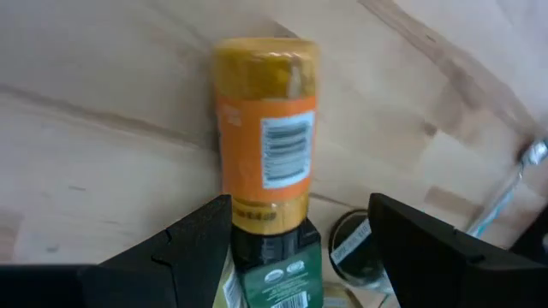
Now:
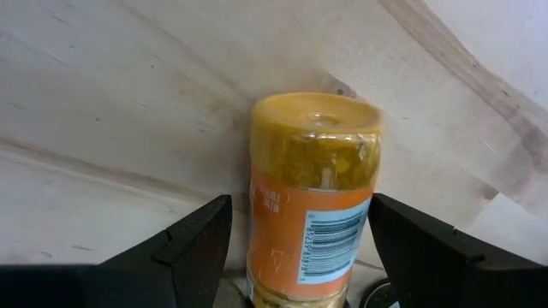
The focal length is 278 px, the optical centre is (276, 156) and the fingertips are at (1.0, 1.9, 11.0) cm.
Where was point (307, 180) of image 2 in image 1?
[259, 92]
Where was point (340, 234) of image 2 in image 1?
[292, 140]
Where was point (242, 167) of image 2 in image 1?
[210, 109]
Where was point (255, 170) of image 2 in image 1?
[219, 96]
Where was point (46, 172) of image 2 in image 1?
[47, 116]
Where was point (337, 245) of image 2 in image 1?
[292, 150]
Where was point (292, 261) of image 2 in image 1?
[256, 168]
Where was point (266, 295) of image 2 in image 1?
[242, 208]
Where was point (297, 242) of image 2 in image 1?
[258, 150]
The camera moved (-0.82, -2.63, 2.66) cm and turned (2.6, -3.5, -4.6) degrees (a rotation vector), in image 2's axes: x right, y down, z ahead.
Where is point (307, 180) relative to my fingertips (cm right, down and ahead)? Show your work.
In image 1: (259, 92)
Lens distortion: small
Without the rotation = (259, 92) rotated by (-2.6, 3.5, 4.6) degrees = (281, 105)
Disparity in y = 105 - 180 = -75 px
Pixels from centre = 105 - 156 = -51 px
Depth = (focal length * move down - pixels from centre * move ahead) / disparity = (278 * (-2.63) - (-51) * 2.66) / (-75) = (-731.14 - (-135.66)) / (-75) = -595.48 / (-75) = 7.9 cm
Right of the camera = (x - centre x) * depth / focal length = (307 - 276) * 7.9 / 278 = 0.9 cm
Down from the camera = (y - centre y) * depth / focal length = (180 - 156) * 7.9 / 278 = 0.7 cm
From the fingertips = (right, down, depth) - fingertips = (0.9, 0.7, 7.9) - (1.0, 1.9, 11.0) = (-0.1, -1.2, -3.1) cm
Would closing now pinch that exact spot? no
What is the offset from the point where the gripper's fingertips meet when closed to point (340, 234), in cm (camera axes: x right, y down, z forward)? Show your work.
In image 1: (292, 140)
Lens distortion: small
Without the rotation = (292, 140) rotated by (-2.6, 3.5, 4.6) degrees = (310, 155)
Disparity in y = 155 - 234 = -79 px
Pixels from centre = 155 - 156 = -1 px
Depth = (focal length * move down - pixels from centre * move ahead) / disparity = (278 * (-2.63) - (-1) * 2.66) / (-79) = (-731.14 - (-2.66)) / (-79) = -728.48 / (-79) = 9.2 cm
Right of the camera = (x - centre x) * depth / focal length = (340 - 276) * 9.2 / 278 = 2.1 cm
Down from the camera = (y - centre y) * depth / focal length = (234 - 156) * 9.2 / 278 = 2.6 cm
From the fingertips = (right, down, depth) - fingertips = (2.1, 2.6, 9.2) - (1.0, 1.9, 11.0) = (1.1, 0.7, -1.8) cm
Would closing now pinch that exact spot? yes
